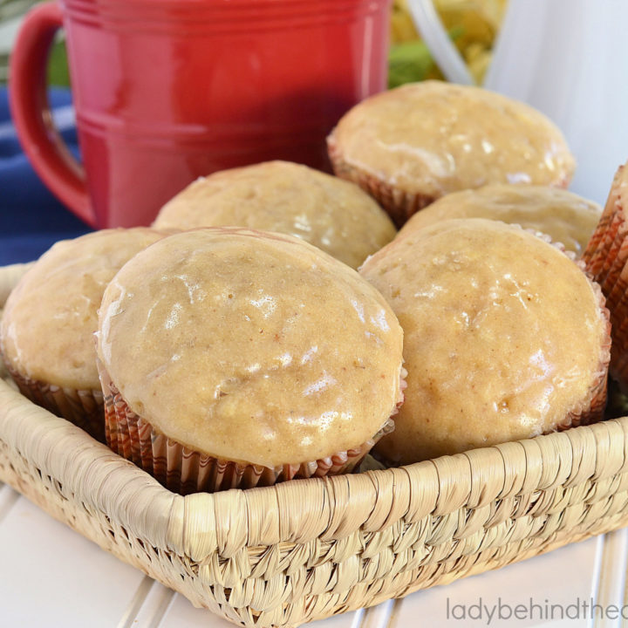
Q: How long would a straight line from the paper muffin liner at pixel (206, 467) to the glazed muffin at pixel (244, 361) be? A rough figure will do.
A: roughly 3 cm
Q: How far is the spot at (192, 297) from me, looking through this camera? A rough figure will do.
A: roughly 30 cm
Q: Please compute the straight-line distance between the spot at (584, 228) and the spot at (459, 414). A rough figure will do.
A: roughly 9 cm
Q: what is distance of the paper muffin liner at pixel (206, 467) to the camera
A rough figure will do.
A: roughly 30 cm
